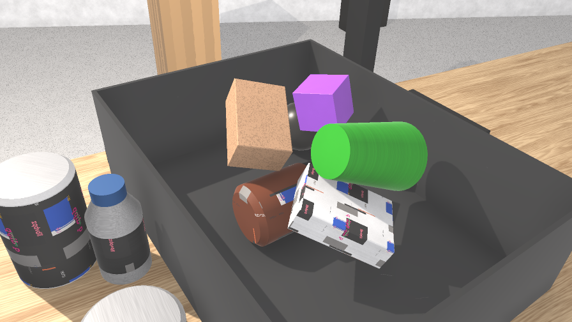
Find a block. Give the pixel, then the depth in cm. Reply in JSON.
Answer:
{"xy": [323, 101], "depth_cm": 52.0}

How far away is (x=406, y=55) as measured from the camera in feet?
8.918

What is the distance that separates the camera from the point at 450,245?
0.490 meters

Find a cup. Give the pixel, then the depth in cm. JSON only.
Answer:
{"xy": [370, 154], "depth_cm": 42.4}

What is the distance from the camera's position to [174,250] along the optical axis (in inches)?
16.04

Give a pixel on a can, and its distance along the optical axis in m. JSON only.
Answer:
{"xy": [44, 220], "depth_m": 0.384}

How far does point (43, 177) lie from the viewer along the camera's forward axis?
0.390m

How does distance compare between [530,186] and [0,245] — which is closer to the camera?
[530,186]

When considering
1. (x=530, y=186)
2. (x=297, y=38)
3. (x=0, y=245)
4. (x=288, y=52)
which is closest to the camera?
(x=530, y=186)

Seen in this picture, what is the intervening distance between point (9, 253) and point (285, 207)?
0.830ft

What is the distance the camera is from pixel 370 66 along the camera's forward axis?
1.731 meters

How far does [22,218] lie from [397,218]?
0.372 meters

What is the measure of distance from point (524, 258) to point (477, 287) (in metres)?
0.059

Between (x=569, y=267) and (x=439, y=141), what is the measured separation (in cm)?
18.3

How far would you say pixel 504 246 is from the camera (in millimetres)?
475

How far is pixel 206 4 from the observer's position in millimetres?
1864

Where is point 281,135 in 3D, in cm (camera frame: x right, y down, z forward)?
(-0.4, -2.6, 45.5)

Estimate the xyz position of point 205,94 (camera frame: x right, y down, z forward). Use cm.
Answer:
(-10.1, -8.4, 58.2)

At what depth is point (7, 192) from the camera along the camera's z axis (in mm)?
374

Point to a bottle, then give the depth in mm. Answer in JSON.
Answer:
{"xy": [117, 230], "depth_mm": 399}

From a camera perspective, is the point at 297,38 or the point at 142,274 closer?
the point at 142,274
